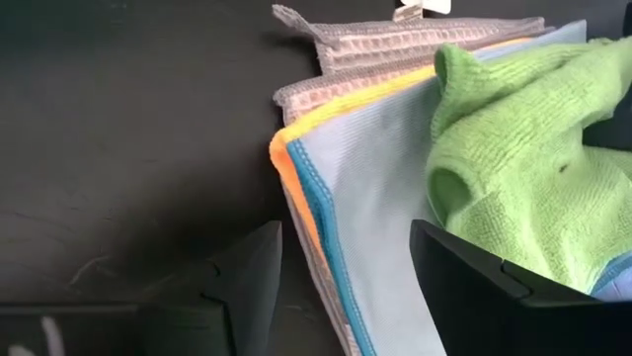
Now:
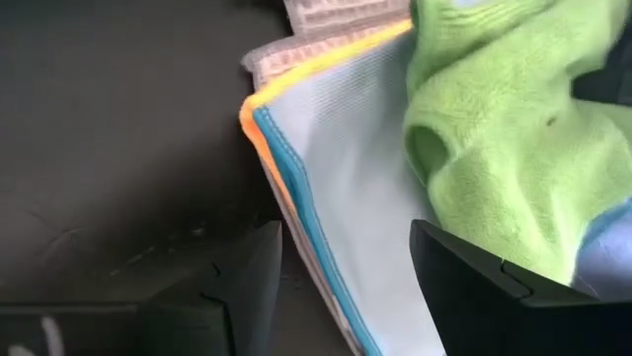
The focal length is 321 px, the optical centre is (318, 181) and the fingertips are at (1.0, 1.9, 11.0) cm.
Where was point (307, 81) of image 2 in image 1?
[336, 118]
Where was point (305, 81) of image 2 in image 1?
[334, 118]
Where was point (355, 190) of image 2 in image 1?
[377, 224]
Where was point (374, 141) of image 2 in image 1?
[396, 180]
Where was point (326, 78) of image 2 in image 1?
[353, 116]
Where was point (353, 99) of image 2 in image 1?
[378, 138]
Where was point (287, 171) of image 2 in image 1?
[316, 202]
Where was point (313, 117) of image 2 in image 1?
[342, 152]
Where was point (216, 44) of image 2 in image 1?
[248, 80]
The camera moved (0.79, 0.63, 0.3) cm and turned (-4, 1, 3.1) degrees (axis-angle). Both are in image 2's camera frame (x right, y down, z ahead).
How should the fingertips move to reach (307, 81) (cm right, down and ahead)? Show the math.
Match in image 1: (336, 118)
Lens distortion: small
Without the rotation = (336, 118) rotated by (4, -1, -3.1) degrees = (327, 94)
Shift in x = 327 - 307 = 20 px
Pixels from centre = 327 - 318 = 9 px
Depth = (focal length * move right - pixels from centre * move ahead) / shift = (321 * 0.79 - 9 * 0.3) / 20 = (253.59 - 2.7) / 20 = 250.89 / 20 = 12.5 cm
Right of the camera = (x - centre x) * depth / focal length = (307 - 318) * 12.5 / 321 = -0.4 cm
Down from the camera = (y - centre y) * depth / focal length = (81 - 181) * 12.5 / 321 = -3.9 cm
From the fingertips = (right, down, depth) - fingertips = (-0.4, -3.9, 12.5) - (1.0, 1.9, 11.0) = (-1.4, -5.8, 1.5) cm
Between the fingers? no
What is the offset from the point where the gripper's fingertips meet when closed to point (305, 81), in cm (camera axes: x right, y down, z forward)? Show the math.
Match in image 1: (334, 118)
Lens distortion: small
Without the rotation = (334, 118) rotated by (4, -1, -3.1) degrees = (325, 94)
Shift in x = 325 - 305 = 20 px
Pixels from centre = 325 - 318 = 7 px
Depth = (focal length * move right - pixels from centre * move ahead) / shift = (321 * 0.79 - 7 * 0.3) / 20 = (253.59 - 2.1) / 20 = 251.49 / 20 = 12.6 cm
Right of the camera = (x - centre x) * depth / focal length = (305 - 318) * 12.6 / 321 = -0.5 cm
Down from the camera = (y - centre y) * depth / focal length = (81 - 181) * 12.6 / 321 = -3.9 cm
From the fingertips = (right, down, depth) - fingertips = (-0.5, -3.9, 12.6) - (1.0, 1.9, 11.0) = (-1.5, -5.8, 1.6) cm
Between the fingers? no
